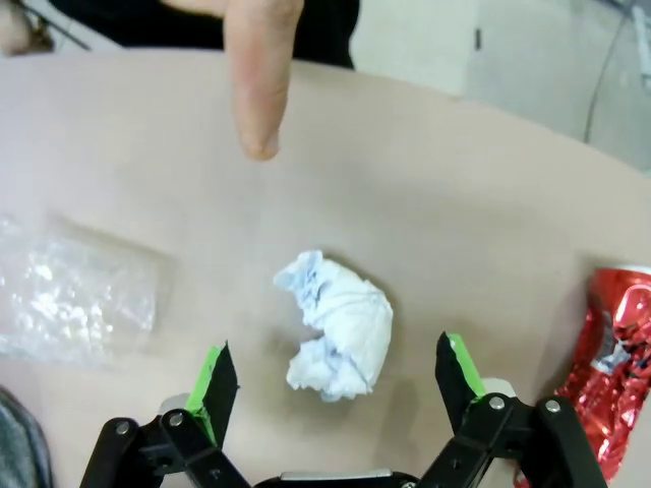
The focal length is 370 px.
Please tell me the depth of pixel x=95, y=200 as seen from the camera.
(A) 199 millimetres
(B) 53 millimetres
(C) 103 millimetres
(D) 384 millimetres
A
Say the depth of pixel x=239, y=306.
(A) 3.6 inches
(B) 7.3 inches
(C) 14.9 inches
B
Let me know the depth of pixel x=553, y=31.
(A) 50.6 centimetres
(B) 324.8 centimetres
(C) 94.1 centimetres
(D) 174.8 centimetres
C
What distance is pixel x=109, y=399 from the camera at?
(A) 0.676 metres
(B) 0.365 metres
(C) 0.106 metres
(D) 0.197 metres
D
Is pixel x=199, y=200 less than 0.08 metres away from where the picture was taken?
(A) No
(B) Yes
A
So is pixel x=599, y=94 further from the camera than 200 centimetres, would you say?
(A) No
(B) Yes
A
